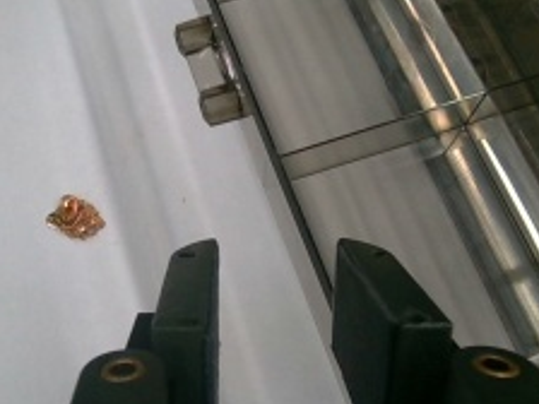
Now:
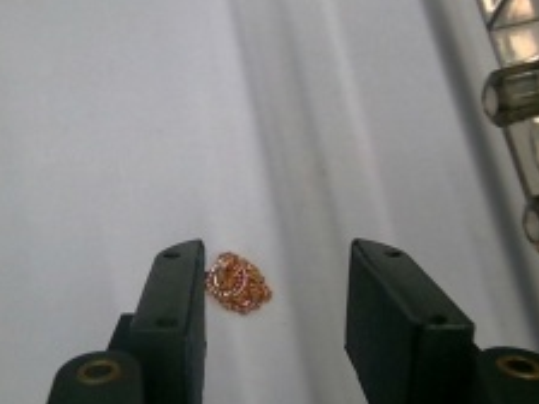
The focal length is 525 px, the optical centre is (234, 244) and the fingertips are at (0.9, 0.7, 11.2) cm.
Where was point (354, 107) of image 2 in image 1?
[162, 87]
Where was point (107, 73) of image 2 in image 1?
out of view
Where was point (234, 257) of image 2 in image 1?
[72, 198]
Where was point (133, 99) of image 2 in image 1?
out of view
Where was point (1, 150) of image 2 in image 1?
out of view
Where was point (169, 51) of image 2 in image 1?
[19, 59]
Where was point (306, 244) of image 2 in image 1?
[130, 185]
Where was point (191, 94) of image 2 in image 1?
[37, 89]
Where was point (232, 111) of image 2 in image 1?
[69, 98]
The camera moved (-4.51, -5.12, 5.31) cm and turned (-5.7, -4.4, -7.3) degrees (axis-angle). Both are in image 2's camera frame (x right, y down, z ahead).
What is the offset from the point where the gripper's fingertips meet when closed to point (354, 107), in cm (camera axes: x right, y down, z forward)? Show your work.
Same point in image 1: (162, 87)
Lens distortion: small
Without the rotation = (162, 87) rotated by (5.7, 4.4, 7.3) degrees = (225, 24)
Disparity in x = 225 - 354 = -129 px
Pixels from centre = 225 - 234 = -9 px
Depth = (focal length * move right - pixels from centre * move ahead) / disparity = (525 * (-4.51) - (-9) * 5.31) / (-129) = (-2367.75 - (-47.79)) / (-129) = -2319.96 / (-129) = 18.0 cm
Right of the camera = (x - centre x) * depth / focal length = (354 - 234) * 18.0 / 525 = 4.1 cm
Down from the camera = (y - centre y) * depth / focal length = (107 - 244) * 18.0 / 525 = -4.7 cm
Offset = (right, down, depth) - fingertips = (4.1, -4.7, 18.0) - (0.9, 0.7, 11.2) = (3.2, -5.4, 6.8) cm
Is that point where the fingertips would close? no
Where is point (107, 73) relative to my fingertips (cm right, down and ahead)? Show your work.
Same point in image 1: out of view, so can't triangulate
Depth ≈ 18.1 cm
Right of the camera = (x - centre x) * depth / focal length = (107 - 234) * 18.1 / 525 = -4.4 cm
Down from the camera = (y - centre y) * depth / focal length = (73 - 244) * 18.1 / 525 = -5.9 cm
Offset = (right, down, depth) - fingertips = (-4.4, -5.9, 18.1) - (0.9, 0.7, 11.2) = (-5.3, -6.6, 6.9) cm
Is that point where the fingertips would close? no
